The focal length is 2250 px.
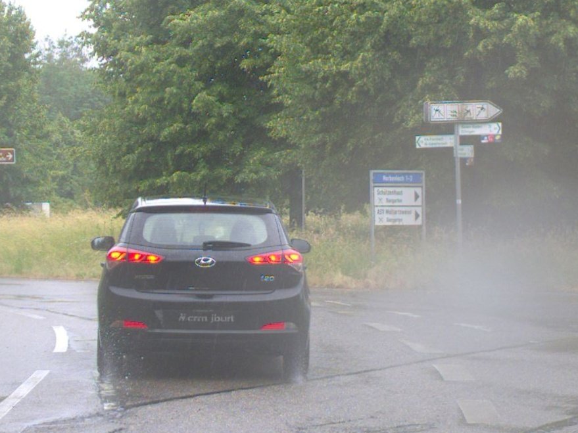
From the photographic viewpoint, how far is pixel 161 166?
5074 centimetres

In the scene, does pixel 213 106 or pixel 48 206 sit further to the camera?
pixel 48 206

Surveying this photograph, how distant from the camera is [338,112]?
42.0 metres

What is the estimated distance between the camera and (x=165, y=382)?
17440 millimetres

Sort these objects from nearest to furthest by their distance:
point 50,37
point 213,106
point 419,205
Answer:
point 419,205 → point 213,106 → point 50,37

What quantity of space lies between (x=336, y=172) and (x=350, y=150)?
2.17ft

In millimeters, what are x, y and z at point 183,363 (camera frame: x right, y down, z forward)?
(-815, 1124, 17327)

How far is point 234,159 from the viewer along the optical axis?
162 ft

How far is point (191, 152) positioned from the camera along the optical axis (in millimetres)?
48993

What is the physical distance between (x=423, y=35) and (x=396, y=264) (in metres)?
5.02

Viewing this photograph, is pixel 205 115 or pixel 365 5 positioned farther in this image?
pixel 205 115

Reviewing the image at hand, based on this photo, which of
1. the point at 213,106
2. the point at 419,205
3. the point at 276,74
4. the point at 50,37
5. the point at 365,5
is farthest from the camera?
the point at 50,37

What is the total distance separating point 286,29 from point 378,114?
620 cm

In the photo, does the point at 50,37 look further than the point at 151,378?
Yes

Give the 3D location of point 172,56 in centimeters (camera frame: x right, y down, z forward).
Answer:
(-253, -344, 4890)

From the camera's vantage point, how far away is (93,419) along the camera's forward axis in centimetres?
1533

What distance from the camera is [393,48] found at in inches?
1575

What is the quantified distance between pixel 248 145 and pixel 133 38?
400 centimetres

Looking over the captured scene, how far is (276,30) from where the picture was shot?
48.1m

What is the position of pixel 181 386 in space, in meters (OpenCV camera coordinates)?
(-0.83, 1.29, 17.27)

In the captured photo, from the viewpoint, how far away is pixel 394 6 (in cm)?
4033

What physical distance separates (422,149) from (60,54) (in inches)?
1139

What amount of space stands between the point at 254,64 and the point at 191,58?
4.75 ft
